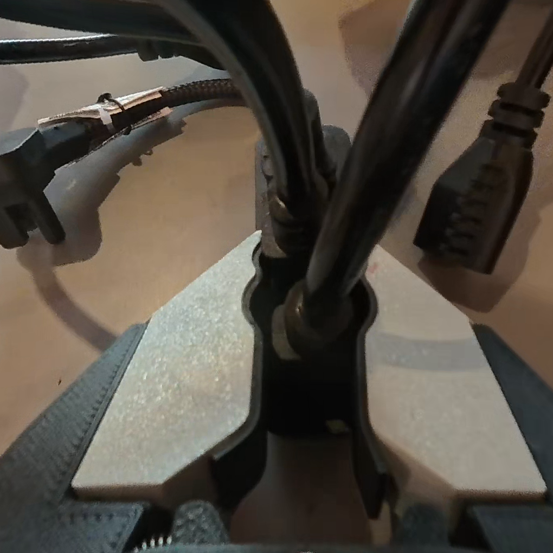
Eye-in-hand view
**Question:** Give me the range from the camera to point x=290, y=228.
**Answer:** roughly 102 mm

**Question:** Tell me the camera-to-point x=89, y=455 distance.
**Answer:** roughly 70 mm

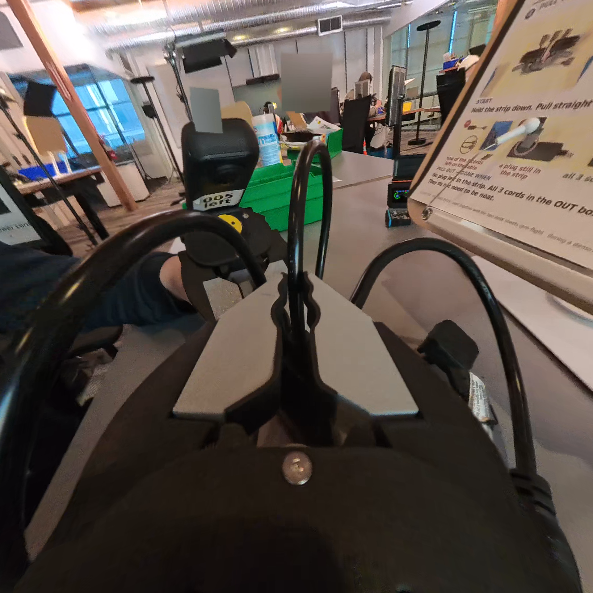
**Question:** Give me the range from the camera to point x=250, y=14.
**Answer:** roughly 4681 mm

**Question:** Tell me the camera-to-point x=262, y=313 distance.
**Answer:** roughly 99 mm

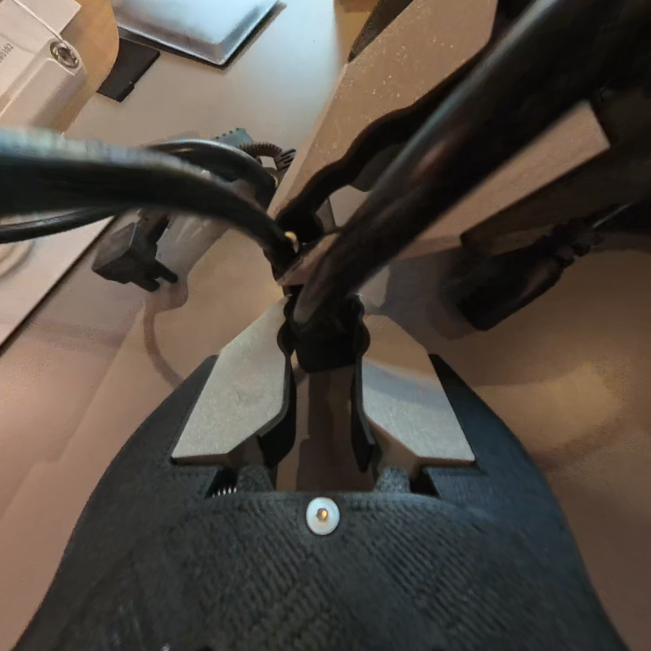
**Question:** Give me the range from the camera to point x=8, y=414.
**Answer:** roughly 196 mm

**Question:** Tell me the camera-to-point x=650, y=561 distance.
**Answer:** roughly 128 mm

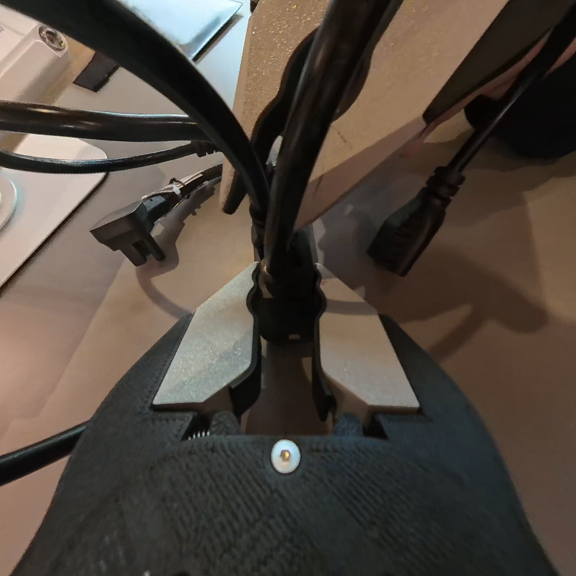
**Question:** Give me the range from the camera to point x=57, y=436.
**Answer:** roughly 86 mm

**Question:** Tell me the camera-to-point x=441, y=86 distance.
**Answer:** roughly 71 mm

